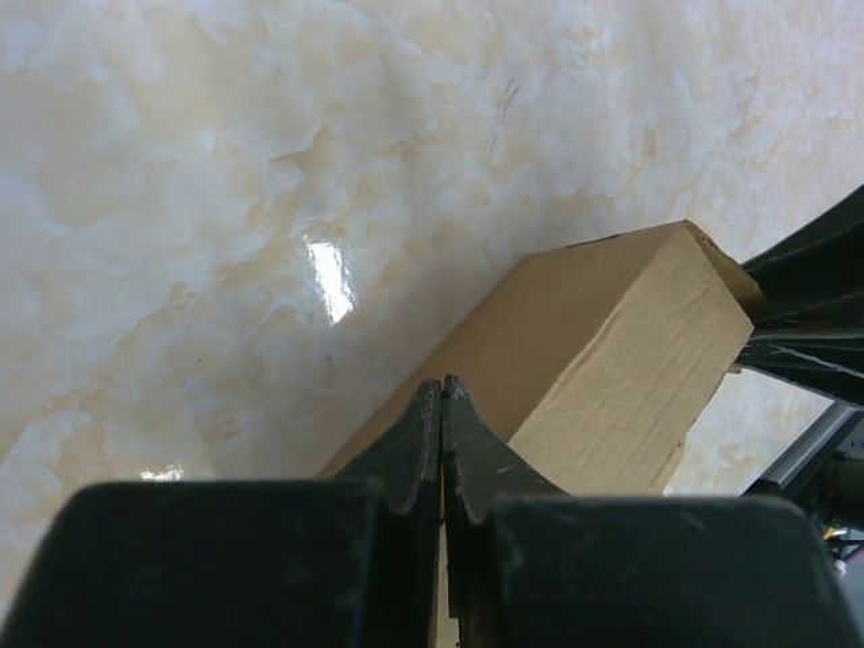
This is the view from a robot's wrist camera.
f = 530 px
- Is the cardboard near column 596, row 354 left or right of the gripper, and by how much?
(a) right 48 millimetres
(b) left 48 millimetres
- a
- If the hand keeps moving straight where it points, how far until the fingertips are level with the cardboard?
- 17 millimetres.
